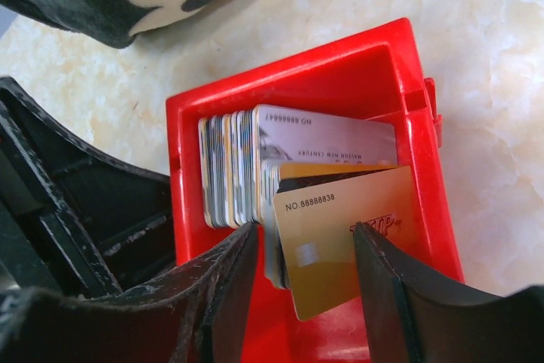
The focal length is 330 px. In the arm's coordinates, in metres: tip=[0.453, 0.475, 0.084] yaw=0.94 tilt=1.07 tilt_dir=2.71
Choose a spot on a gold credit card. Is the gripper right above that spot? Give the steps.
Gold credit card: pixel (321, 209)
Spot straight below the gripper: (307, 228)
Error right in the picture ≈ 0.011 m
Error up in the picture ≈ 0.007 m
Picture right, in the arm's axes = (cos(yaw), sin(yaw)) = (cos(0.94), sin(0.94)) = (0.590, 0.808)
Picture up, in the arm's axes = (-sin(yaw), cos(yaw)) = (-0.808, 0.590)
Move = error right × picture right + error up × picture up = 0.011 × (0.590, 0.808) + 0.007 × (-0.808, 0.590) = (0.001, 0.013) m
Goal = tip + move = (0.453, 0.475) + (0.001, 0.013) = (0.454, 0.488) m
Length of the move = √(0.001² + 0.013²) = 0.013 m
Lined up (within 0.02 m)? 0.013 < 0.02, so yes
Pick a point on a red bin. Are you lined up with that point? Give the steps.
Red bin: pixel (354, 79)
Spot straight below the gripper: (307, 228)
Error right in the picture ≈ 0.025 m
Error up in the picture ≈ 0.065 m
Picture right, in the arm's axes = (cos(yaw), sin(yaw)) = (cos(0.94), sin(0.94)) = (0.590, 0.808)
Picture up, in the arm's axes = (-sin(yaw), cos(yaw)) = (-0.808, 0.590)
Move = error right × picture right + error up × picture up = 0.025 × (0.590, 0.808) + 0.065 × (-0.808, 0.590) = (-0.038, 0.059) m
Goal = tip + move = (0.453, 0.475) + (-0.038, 0.059) = (0.415, 0.534) m
Length of the move = √((-0.038)² + 0.059²) = 0.070 m
Lined up (within 0.02 m)? 0.070 ≥ 0.02, so no
